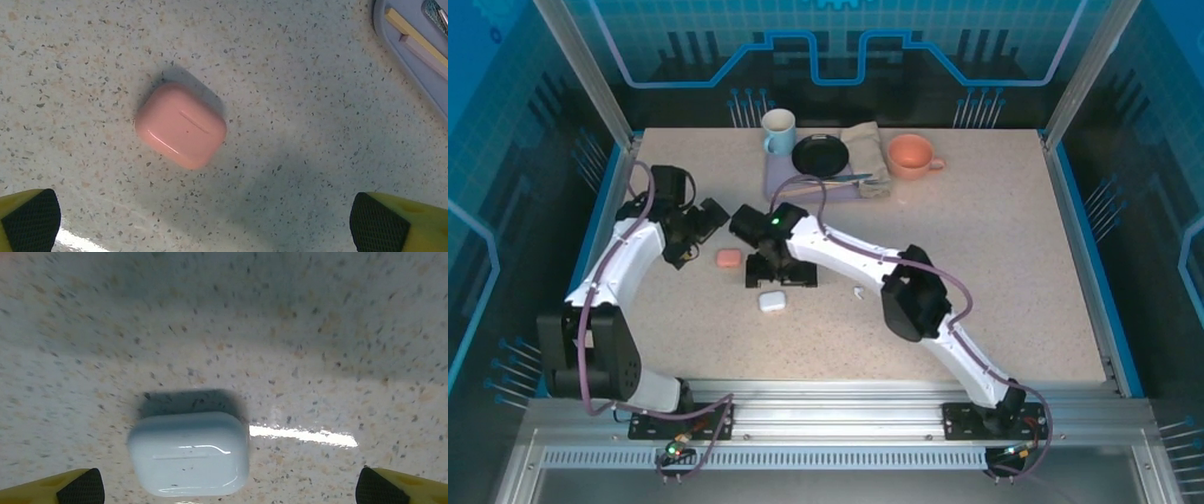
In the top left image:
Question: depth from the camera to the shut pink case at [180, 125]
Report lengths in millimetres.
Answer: 191 millimetres

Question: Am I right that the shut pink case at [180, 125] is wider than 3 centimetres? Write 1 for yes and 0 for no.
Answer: 1

